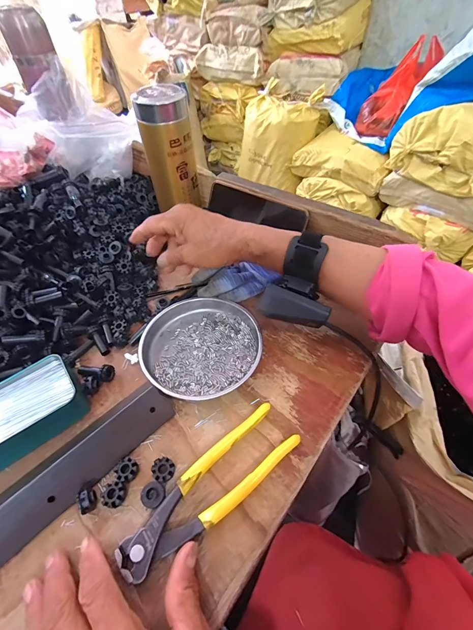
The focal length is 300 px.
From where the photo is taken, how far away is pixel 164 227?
0.324 m

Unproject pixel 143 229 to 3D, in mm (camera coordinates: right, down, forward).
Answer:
(-105, -97, 342)

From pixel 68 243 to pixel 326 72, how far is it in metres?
1.576

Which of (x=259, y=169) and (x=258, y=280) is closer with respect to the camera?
(x=258, y=280)

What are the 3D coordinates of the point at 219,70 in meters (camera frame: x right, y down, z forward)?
(-0.095, -1.360, 1.685)

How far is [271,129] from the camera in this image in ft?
4.859

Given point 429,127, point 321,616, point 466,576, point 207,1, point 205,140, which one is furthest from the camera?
point 205,140

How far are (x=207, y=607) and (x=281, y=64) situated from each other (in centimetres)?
197.0

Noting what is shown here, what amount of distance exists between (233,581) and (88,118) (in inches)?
22.87

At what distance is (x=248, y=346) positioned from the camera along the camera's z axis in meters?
0.344

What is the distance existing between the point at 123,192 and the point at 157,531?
450 mm

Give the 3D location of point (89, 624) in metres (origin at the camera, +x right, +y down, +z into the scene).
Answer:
(-0.090, 0.189, 0.186)

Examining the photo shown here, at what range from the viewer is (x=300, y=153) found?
1553mm

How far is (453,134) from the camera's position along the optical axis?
1.054 m

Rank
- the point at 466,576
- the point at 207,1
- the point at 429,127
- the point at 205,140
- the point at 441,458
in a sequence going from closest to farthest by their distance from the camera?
the point at 466,576 → the point at 441,458 → the point at 429,127 → the point at 207,1 → the point at 205,140

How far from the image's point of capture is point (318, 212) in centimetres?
38.8

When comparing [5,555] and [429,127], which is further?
[429,127]

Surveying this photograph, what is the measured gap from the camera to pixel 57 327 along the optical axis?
352 mm

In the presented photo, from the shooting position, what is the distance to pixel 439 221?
51.08 inches

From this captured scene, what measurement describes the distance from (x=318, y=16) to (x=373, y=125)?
0.518 meters

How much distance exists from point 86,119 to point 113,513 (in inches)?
20.16

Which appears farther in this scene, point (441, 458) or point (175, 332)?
point (441, 458)

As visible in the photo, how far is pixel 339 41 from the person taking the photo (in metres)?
1.307
